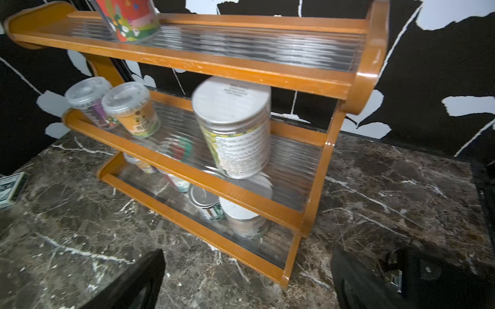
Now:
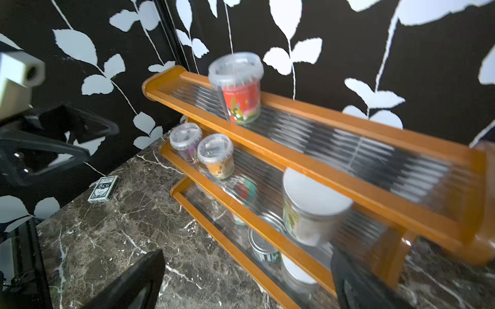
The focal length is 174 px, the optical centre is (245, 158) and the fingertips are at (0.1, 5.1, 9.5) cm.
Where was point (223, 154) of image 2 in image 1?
[135, 101]
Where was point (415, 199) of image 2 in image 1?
[314, 68]
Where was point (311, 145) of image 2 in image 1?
[226, 49]
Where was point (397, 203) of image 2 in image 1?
[294, 70]
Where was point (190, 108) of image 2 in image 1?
[72, 39]
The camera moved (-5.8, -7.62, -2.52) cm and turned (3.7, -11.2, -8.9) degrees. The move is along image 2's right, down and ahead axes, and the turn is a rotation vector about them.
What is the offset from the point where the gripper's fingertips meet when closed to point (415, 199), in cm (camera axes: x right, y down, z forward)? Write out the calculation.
In image 1: (314, 68)
Lens distortion: small
Without the rotation = (314, 68) rotated by (-3.7, 11.2, 8.9) degrees = (368, 88)
Disparity in y = 88 - 199 = -111 px
Pixels from centre = 88 - 158 = -70 px
Depth = (focal length * move down - pixels from centre * move ahead) / disparity = (174 * (-7.62) - (-70) * (-2.52)) / (-111) = (-1325.88 - 176.4) / (-111) = -1502.28 / (-111) = 13.5 cm
Right of the camera: about 13.3 cm
Down from the camera: about 3.0 cm
From the fingertips = (right, down, depth) - fingertips = (13.3, 3.0, 13.5) - (0.1, 5.1, 9.5) = (13.2, -2.1, 4.0) cm
Would the fingertips close on that exact spot? no
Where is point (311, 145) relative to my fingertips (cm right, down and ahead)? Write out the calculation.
In image 1: (226, 49)
Lens distortion: small
Without the rotation = (226, 49) rotated by (-3.7, 11.2, 8.9) degrees = (276, 64)
Disparity in y = 64 - 145 = -81 px
Pixels from centre = 64 - 158 = -94 px
Depth = (focal length * move down - pixels from centre * move ahead) / disparity = (174 * (-7.62) - (-94) * (-2.52)) / (-81) = (-1325.88 - 236.88) / (-81) = -1562.76 / (-81) = 19.3 cm
Right of the camera = (x - centre x) * depth / focal length = (311 - 245) * 19.3 / 174 = 7.3 cm
Down from the camera = (y - centre y) * depth / focal length = (145 - 158) * 19.3 / 174 = -1.4 cm
From the fingertips = (right, down, depth) - fingertips = (7.3, -1.4, 19.3) - (0.1, 5.1, 9.5) = (7.2, -6.5, 9.8) cm
Would the fingertips close on that exact spot? no
